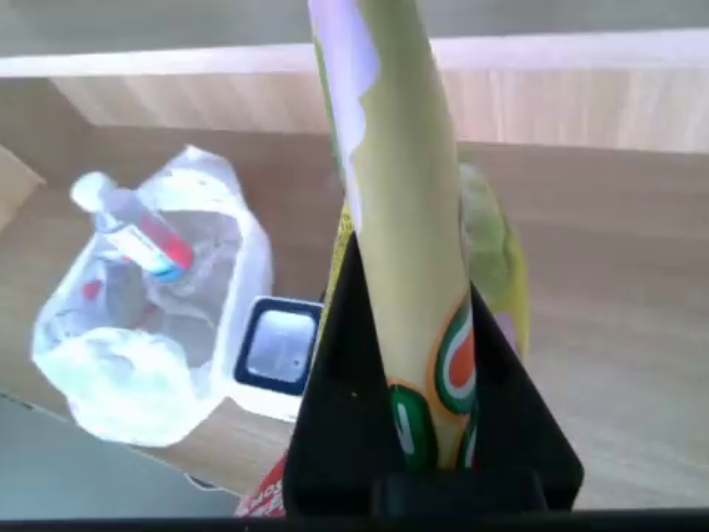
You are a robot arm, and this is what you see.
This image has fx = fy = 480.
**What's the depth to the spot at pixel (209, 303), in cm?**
59.0cm

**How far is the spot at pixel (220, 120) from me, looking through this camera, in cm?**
72.2cm

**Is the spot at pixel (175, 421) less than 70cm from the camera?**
yes

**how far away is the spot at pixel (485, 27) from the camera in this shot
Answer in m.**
0.322m

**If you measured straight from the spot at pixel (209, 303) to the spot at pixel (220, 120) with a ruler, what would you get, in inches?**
11.7in

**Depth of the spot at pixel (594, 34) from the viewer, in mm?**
291mm

